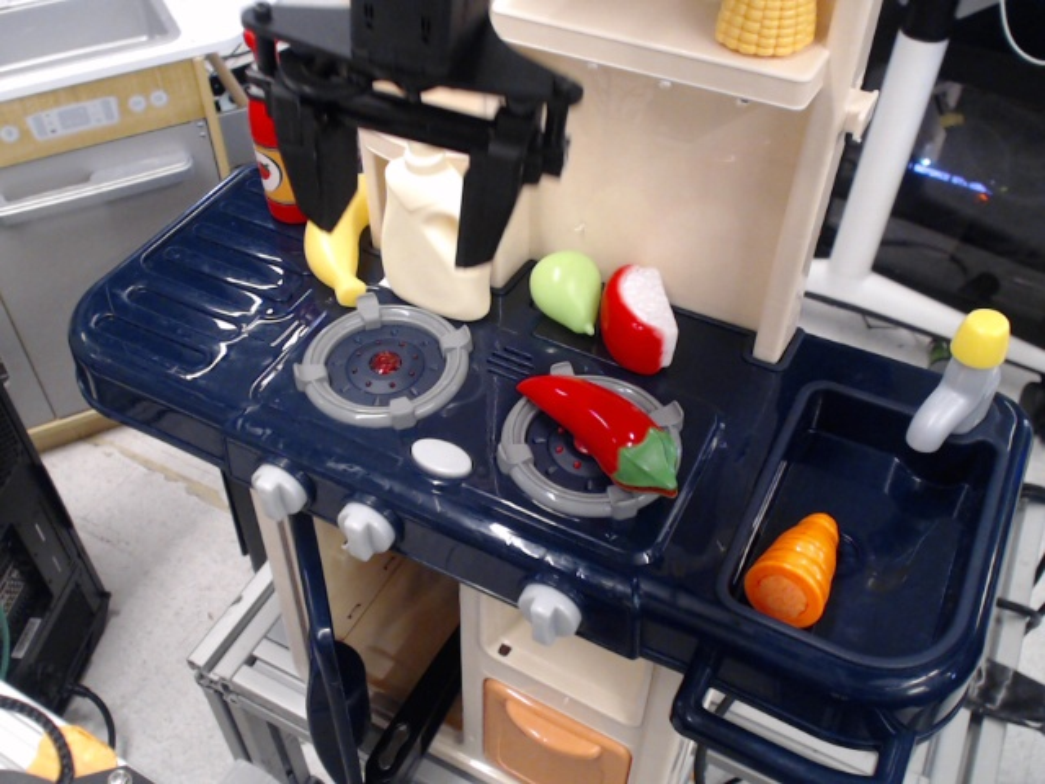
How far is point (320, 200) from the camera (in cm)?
32.4
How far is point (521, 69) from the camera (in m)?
0.287
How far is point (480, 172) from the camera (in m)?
0.293
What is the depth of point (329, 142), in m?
0.319
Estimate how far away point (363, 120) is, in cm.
30.4
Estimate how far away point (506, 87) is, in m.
0.282
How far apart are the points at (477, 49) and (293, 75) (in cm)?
5.6
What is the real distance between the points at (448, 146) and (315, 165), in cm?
4.3
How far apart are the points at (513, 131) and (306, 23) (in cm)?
6.8
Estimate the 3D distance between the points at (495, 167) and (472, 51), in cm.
3.5
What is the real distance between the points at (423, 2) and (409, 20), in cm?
0.8
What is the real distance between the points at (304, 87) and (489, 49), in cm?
5.6
